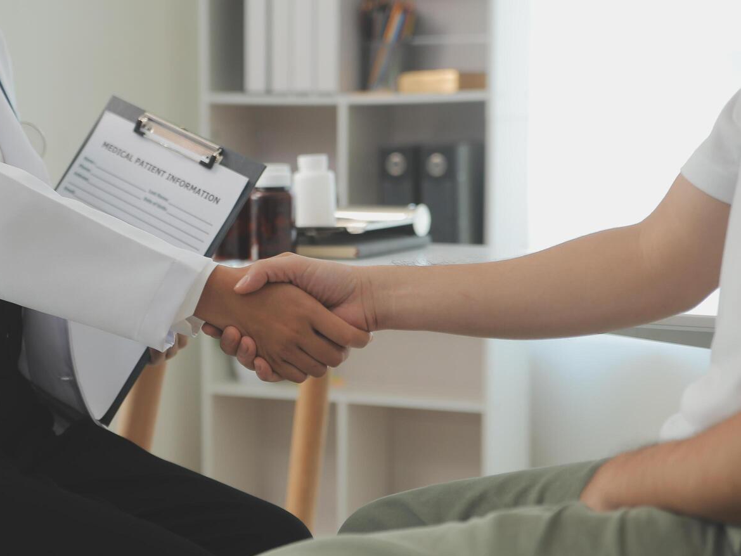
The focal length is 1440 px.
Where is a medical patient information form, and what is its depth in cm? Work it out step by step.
Pixel: (148, 203)
Edge pixels: (96, 416), (173, 128)
Apparent span = sqrt((173 - 96)**2 + (416 - 128)**2) = 298 px
True span ~ 30.2 cm
Distance from the camera = focal length * true span / apparent span = 1440 * 30.2 / 298 = 145.9 cm
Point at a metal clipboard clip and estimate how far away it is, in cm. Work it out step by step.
Pixel: (178, 140)
Edge pixels: (136, 120), (220, 159)
Apparent span = sqrt((220 - 136)**2 + (159 - 120)**2) = 93 px
True span ~ 9.5 cm
Distance from the camera = focal length * true span / apparent span = 1440 * 9.5 / 93 = 147.1 cm
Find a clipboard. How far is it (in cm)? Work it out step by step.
Pixel: (201, 161)
Edge pixels: (92, 413), (182, 128)
Apparent span = sqrt((182 - 92)**2 + (413 - 128)**2) = 299 px
True span ~ 30.3 cm
Distance from the camera = focal length * true span / apparent span = 1440 * 30.3 / 299 = 145.9 cm
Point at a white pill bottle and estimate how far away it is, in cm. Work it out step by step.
Pixel: (314, 192)
Edge pixels: (312, 154), (316, 226)
Apparent span = sqrt((316 - 312)**2 + (226 - 154)**2) = 72 px
True span ~ 9.3 cm
Distance from the camera = focal length * true span / apparent span = 1440 * 9.3 / 72 = 186.0 cm
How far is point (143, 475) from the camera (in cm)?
142.4
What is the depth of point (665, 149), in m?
2.037
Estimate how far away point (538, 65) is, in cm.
210.6
